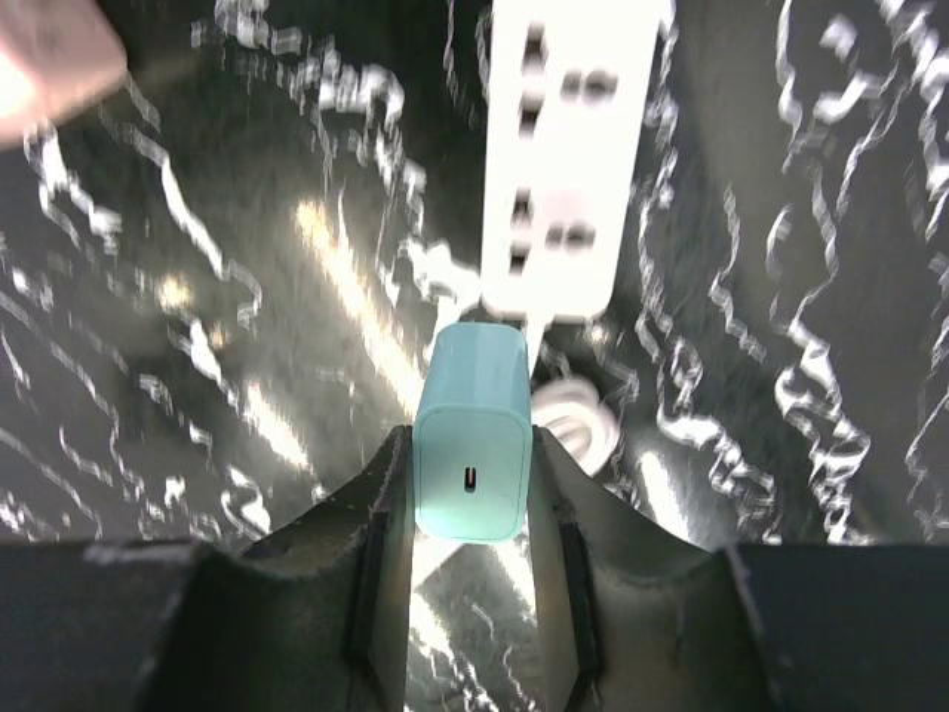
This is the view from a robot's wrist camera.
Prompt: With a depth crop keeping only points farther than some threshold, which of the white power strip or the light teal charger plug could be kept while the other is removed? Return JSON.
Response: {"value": "the white power strip"}

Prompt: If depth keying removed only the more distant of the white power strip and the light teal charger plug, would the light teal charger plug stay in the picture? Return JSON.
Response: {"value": "yes"}

